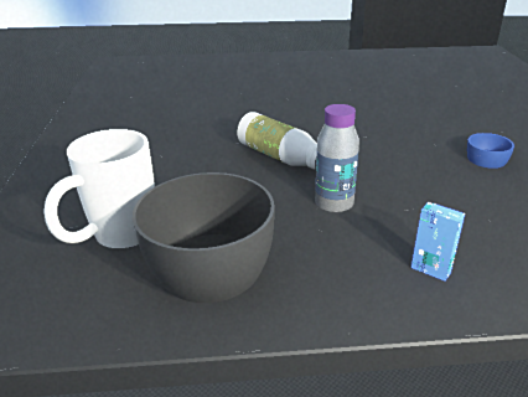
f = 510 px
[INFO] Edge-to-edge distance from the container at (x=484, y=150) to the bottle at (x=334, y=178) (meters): 0.174 m
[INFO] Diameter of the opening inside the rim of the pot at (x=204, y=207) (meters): 0.113 m
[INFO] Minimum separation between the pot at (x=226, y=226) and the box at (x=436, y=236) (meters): 0.125 m
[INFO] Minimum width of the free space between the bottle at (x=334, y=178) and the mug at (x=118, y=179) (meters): 0.166 m
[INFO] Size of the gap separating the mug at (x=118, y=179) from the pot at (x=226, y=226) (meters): 0.016 m
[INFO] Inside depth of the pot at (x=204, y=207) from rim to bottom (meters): 0.062 m
